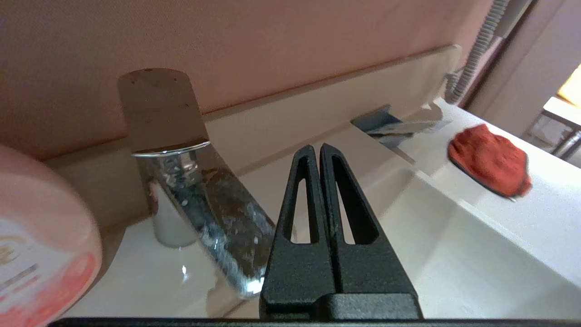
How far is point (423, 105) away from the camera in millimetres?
616

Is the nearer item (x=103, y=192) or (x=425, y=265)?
(x=103, y=192)

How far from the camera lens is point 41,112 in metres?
0.206

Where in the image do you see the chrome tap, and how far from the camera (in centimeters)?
(200, 214), 16.5 centimeters

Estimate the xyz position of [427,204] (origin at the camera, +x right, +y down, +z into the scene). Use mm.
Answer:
(181, 46, 385)

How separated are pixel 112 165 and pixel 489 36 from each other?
0.551 meters

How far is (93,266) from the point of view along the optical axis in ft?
0.810

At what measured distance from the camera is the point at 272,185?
36.3 cm

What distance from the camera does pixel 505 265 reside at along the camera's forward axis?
0.341 m

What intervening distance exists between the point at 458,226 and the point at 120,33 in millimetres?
405

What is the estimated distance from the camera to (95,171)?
0.250 metres

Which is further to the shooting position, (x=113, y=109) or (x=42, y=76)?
(x=113, y=109)

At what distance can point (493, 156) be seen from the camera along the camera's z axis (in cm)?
48.6

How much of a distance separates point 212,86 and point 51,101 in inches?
4.90

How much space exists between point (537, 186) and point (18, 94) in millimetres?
695

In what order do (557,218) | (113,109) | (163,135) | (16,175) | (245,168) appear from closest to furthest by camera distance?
(163,135) < (16,175) < (113,109) < (245,168) < (557,218)

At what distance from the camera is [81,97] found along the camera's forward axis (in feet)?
0.709

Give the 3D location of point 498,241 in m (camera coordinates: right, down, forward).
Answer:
(0.248, 0.086, 0.346)
